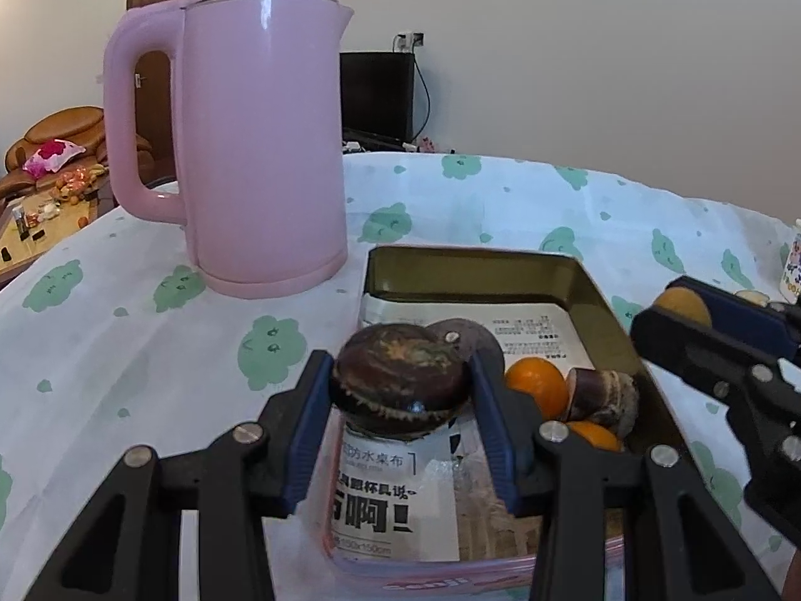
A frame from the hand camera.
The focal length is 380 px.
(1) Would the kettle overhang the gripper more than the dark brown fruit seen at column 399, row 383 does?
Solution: yes
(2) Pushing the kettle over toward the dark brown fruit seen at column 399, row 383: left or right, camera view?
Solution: right
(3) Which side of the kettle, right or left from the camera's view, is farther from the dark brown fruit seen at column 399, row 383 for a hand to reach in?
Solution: left
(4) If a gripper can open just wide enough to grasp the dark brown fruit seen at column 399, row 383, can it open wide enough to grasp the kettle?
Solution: no
